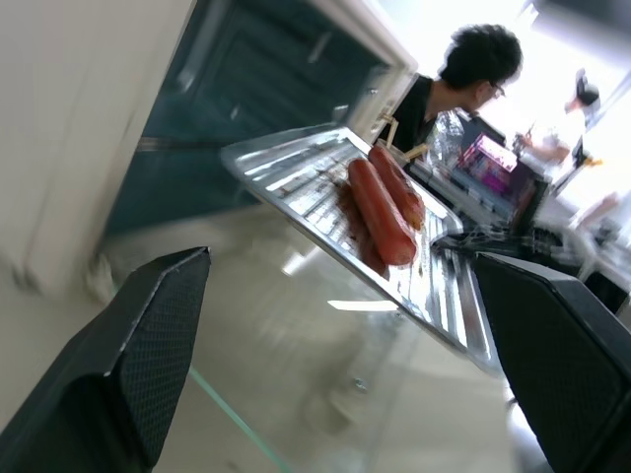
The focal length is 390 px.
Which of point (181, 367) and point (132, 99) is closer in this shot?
point (181, 367)

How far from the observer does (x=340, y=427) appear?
0.760ft

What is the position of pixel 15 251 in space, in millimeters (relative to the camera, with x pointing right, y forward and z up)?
(-148, 189, -7)

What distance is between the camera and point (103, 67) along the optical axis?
0.456 feet

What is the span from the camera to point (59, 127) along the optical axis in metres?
0.152

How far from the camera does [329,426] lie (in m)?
0.228

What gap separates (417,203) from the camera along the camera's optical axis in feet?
0.954

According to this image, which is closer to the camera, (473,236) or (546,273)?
(546,273)

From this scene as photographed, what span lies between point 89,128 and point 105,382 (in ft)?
0.414

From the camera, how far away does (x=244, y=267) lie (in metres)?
0.295

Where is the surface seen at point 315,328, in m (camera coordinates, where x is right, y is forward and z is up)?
(0.000, 0.288, -0.067)

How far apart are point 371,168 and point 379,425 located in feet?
0.583

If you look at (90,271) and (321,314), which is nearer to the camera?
(90,271)

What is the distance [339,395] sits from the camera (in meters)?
0.250

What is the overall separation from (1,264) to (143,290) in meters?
0.176

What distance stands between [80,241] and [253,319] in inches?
4.73

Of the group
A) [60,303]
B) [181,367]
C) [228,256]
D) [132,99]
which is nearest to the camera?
[181,367]

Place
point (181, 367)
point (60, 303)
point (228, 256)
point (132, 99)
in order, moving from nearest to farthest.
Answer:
point (181, 367)
point (132, 99)
point (60, 303)
point (228, 256)

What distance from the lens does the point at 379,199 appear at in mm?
252

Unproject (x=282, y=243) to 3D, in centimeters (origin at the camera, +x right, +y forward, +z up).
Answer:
(-2.9, 34.9, -0.5)

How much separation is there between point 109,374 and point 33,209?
0.155m

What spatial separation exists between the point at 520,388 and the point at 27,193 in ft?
0.654

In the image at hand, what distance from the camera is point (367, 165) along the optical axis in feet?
0.950
